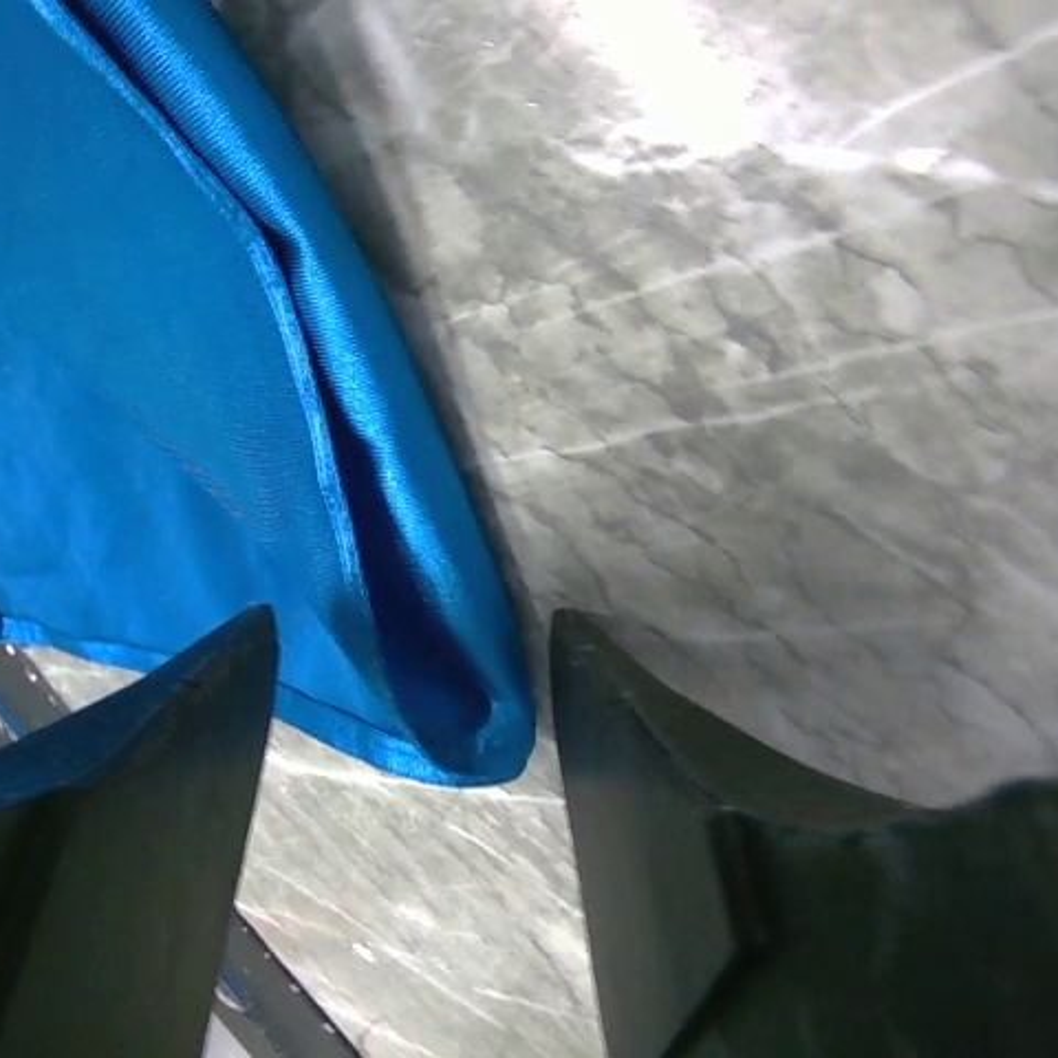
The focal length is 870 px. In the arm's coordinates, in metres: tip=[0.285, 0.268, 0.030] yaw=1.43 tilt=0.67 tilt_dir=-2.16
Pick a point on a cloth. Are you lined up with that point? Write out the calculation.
Cloth: at (62, 243)
Spot straight below the gripper: (411, 630)
Error right in the image ≈ -0.089 m
Error up in the image ≈ 0.050 m
Image right, in the arm's axes = (cos(yaw), sin(yaw)) = (cos(1.43), sin(1.43)) = (0.140, 0.990)
Image up, in the arm's axes = (-sin(yaw), cos(yaw)) = (-0.990, 0.140)
Move = error right · image right + error up · image up = -0.089 · (0.140, 0.990) + 0.050 · (-0.990, 0.140) = (-0.062, -0.081) m
Target = tip + move = (0.285, 0.268) + (-0.062, -0.081) = (0.223, 0.187) m
Distance to move = √((-0.062)² + (-0.081)²) = 0.102 m
Lined up (within 0.02 m)? 0.102 ≥ 0.02, so no
